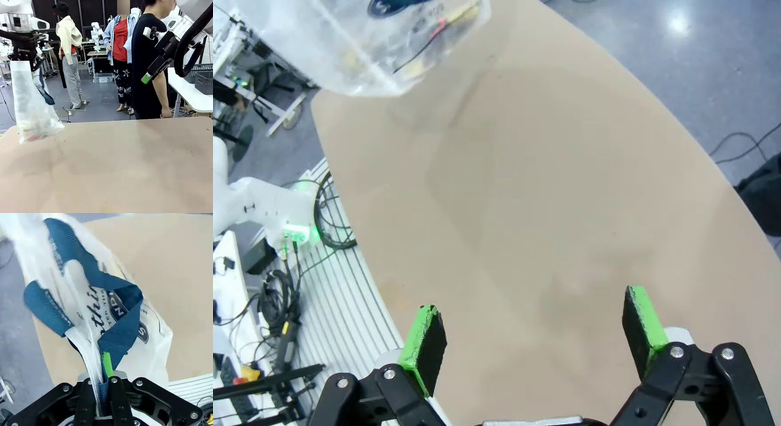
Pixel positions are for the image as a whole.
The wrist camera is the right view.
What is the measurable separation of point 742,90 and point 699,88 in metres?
0.169

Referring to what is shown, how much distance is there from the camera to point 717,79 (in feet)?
2.696

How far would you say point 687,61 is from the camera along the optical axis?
0.868 m

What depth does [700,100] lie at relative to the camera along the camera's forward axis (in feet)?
2.750

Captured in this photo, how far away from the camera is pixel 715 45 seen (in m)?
0.835

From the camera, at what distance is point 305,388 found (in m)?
0.596

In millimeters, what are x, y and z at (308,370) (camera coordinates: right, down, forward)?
(-399, 323, 579)

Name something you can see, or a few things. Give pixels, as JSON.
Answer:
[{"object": "bag", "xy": [382, 37]}]

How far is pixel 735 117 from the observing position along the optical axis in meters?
0.786

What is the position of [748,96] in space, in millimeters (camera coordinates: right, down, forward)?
(861, -420, 773)

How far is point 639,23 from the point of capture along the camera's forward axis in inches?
37.34

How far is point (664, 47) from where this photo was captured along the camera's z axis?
2.960ft

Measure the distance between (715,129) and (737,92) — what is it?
0.624 feet
